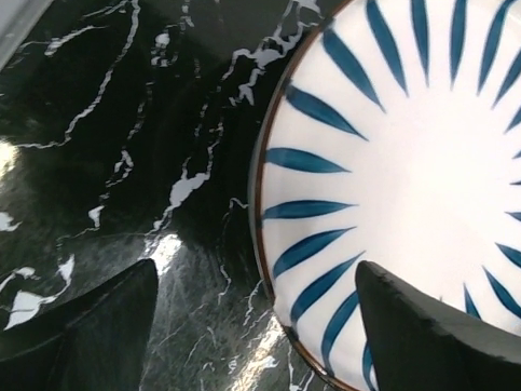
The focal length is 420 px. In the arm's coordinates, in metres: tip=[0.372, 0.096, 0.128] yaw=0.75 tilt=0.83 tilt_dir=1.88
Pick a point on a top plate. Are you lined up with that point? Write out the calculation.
Top plate: pixel (427, 146)
Going straight down, the gripper lands at: (178, 222)
Offset right in the image ≈ 0.095 m
Offset up in the image ≈ 0.046 m
Image right, in the arm's axes = (cos(yaw), sin(yaw)) = (cos(0.75), sin(0.75)) = (0.732, 0.682)
Image up, in the arm's axes = (-sin(yaw), cos(yaw)) = (-0.682, 0.732)
Move = offset right * image right + offset up * image up = 0.095 * (0.732, 0.682) + 0.046 * (-0.682, 0.732) = (0.038, 0.098) m
Target = tip + move = (0.372, 0.096) + (0.038, 0.098) = (0.410, 0.194) m
Length of the move = sqrt(0.038^2 + 0.098^2) = 0.105 m
Lined up (within 0.02 m)? 0.105 >= 0.02, so no
